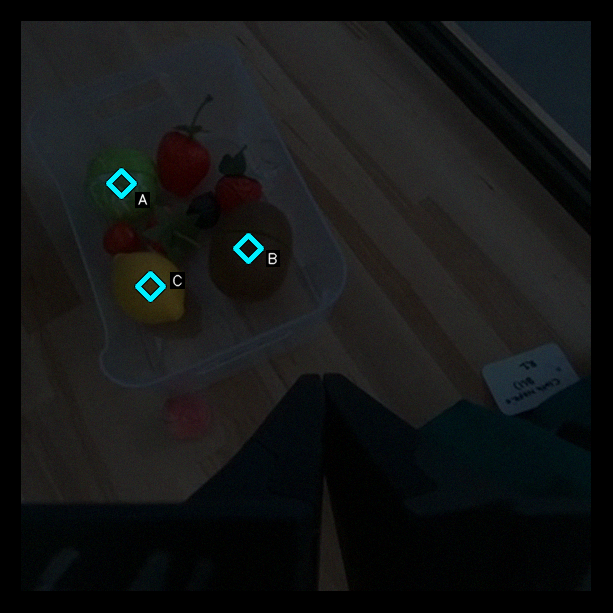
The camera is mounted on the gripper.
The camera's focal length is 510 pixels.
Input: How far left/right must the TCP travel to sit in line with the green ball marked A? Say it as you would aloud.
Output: left by eleven centimetres
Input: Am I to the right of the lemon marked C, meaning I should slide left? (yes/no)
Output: yes
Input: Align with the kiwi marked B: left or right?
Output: left
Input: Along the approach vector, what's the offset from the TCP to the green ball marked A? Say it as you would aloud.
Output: twenty-six centimetres
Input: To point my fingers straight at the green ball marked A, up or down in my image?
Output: up
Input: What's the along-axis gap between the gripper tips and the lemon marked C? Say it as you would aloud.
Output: twenty-one centimetres
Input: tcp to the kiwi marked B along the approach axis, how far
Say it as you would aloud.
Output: twenty-one centimetres
